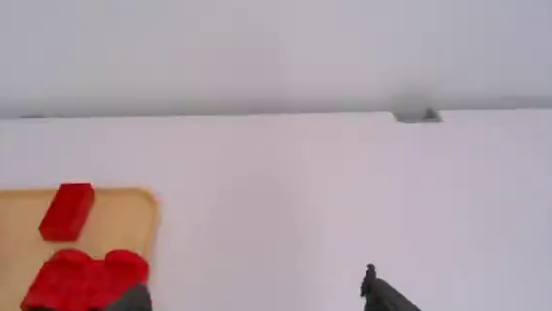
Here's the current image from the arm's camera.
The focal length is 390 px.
> What is the length of the red brick at its widest or tallest, whichever is longer? Measure in centimetres.
6.6 cm
> From this photo, how wide is the red brick? Measure in centimetres.
3.8 cm
